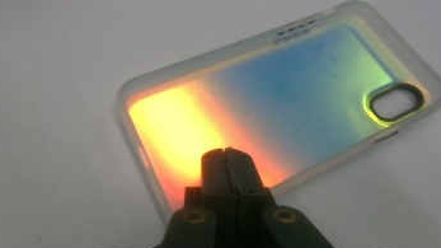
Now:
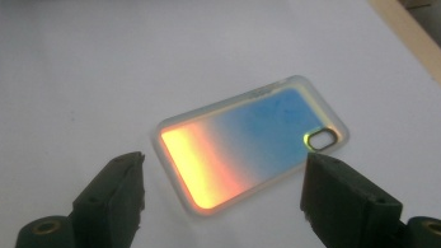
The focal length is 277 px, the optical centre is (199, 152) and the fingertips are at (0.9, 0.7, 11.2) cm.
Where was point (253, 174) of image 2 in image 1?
[280, 161]
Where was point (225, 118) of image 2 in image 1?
[233, 76]
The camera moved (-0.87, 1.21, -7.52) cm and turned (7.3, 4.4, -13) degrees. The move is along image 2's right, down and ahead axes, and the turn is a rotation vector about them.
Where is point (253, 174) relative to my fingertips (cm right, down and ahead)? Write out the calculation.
Match in image 1: (280, 161)
Lens distortion: small
Corrected for the turn = (280, 161) rotated by (-7.3, -4.4, 13) degrees = (251, 212)
Parallax in y = 212 − 174 = 38 px
Pixels from centre = 212 − 152 = 60 px
Depth = (focal length × move down − pixels from centre × move ahead) ÷ parallax = (277 × 1.21 − 60 × (-7.52)) ÷ 38 = (335.17 − (-451.2)) ÷ 38 = 786.37 ÷ 38 = 20.7 cm
Right of the camera = (x − centre x) × depth ÷ focal length = (253 − 199) × 20.7 ÷ 277 = 4.0 cm
Down from the camera = (y − centre y) × depth ÷ focal length = (174 − 152) × 20.7 ÷ 277 = 1.6 cm
From the fingertips = (right, down, depth) − fingertips = (4.0, 1.6, 20.7) − (0.9, 0.7, 11.2) = (3.1, 0.9, 9.5) cm
Is that point where the fingertips would close? no
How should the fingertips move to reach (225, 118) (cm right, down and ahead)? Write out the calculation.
Match in image 1: (233, 76)
Lens distortion: small
Corrected for the turn = (233, 76) rotated by (-7.3, -4.4, 13) degrees = (223, 120)
Parallax in x = 223 − 225 = -2 px, too small to triangulate
Estimated depth ≈ 22.8 cm
Right of the camera = (x − centre x) × depth ÷ focal length = (225 − 199) × 22.8 ÷ 277 = 2.1 cm
Down from the camera = (y − centre y) × depth ÷ focal length = (118 − 152) × 22.8 ÷ 277 = -2.8 cm
From the fingertips = (right, down, depth) − fingertips = (2.1, -2.8, 22.8) − (0.9, 0.7, 11.2) = (1.2, -3.5, 11.6) cm
Is that point where the fingertips would close? no
